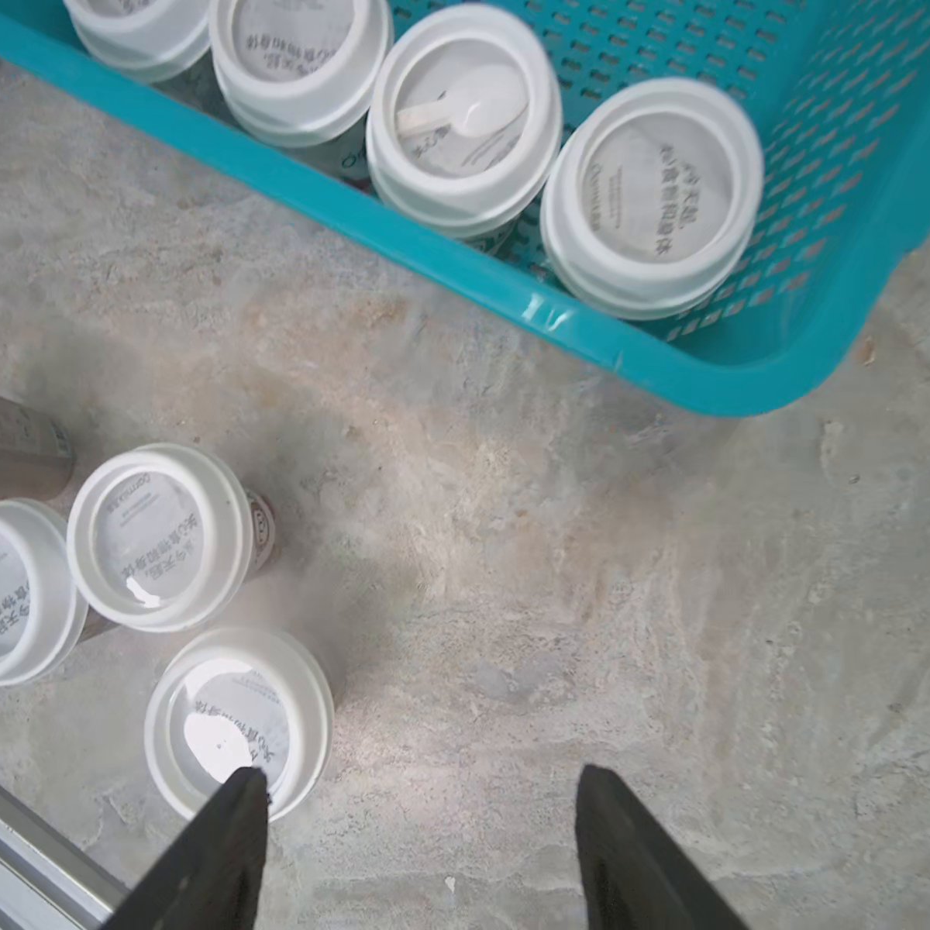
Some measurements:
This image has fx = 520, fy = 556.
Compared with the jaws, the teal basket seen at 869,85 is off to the right.
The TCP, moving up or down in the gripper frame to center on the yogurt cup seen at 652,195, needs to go 92 millimeters up.
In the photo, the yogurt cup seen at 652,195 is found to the right of the gripper.
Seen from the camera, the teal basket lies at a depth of 180 millimeters.
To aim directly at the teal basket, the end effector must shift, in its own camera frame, up.
